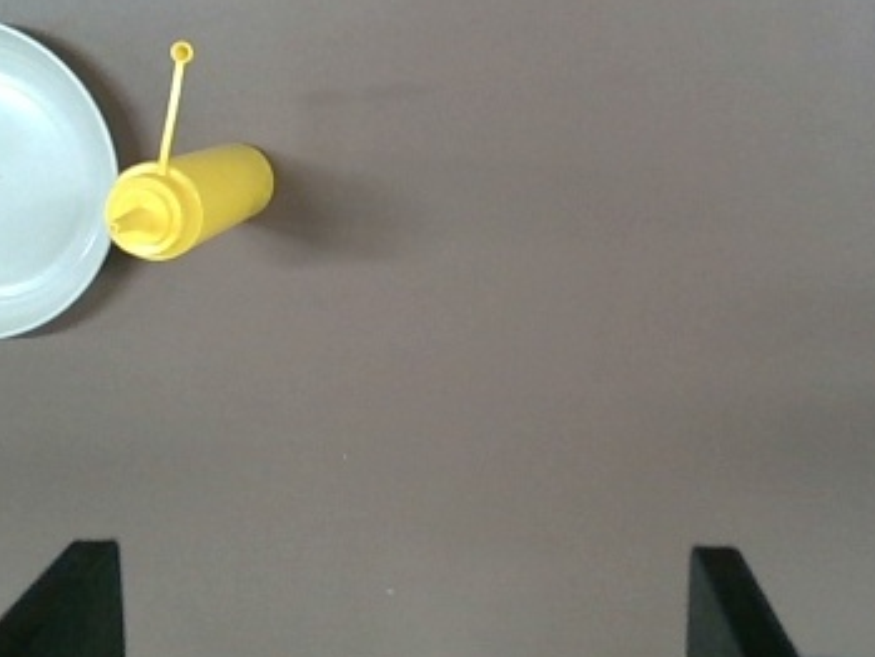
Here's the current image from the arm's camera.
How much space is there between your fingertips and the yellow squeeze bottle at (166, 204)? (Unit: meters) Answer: approximately 0.331 meters
